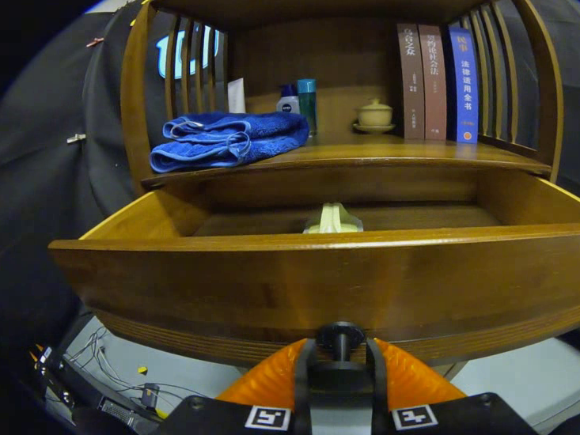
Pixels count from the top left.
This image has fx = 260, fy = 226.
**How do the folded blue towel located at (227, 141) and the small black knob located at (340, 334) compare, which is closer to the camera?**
The small black knob

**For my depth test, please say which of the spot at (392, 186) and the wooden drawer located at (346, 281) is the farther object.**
The spot at (392, 186)

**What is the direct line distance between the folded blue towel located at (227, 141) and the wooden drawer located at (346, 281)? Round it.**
About 9 inches

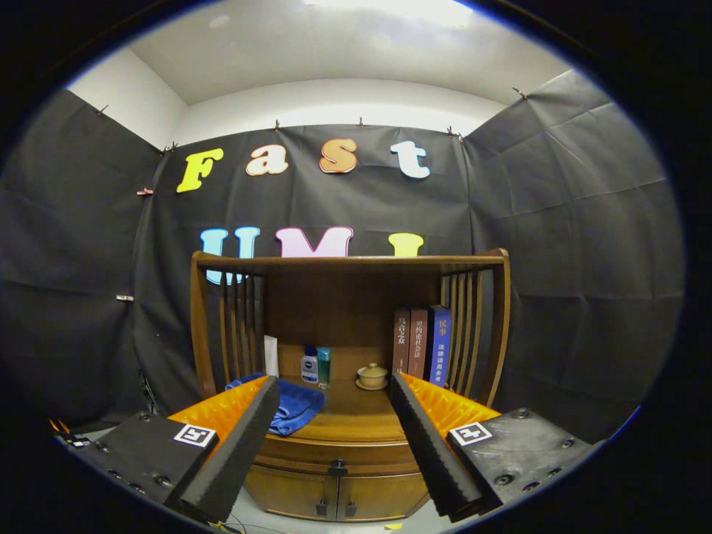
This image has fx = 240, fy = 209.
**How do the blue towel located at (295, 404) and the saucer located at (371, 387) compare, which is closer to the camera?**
The blue towel

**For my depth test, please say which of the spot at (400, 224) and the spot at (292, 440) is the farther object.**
The spot at (400, 224)

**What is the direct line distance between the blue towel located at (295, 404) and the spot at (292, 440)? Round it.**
About 4 inches

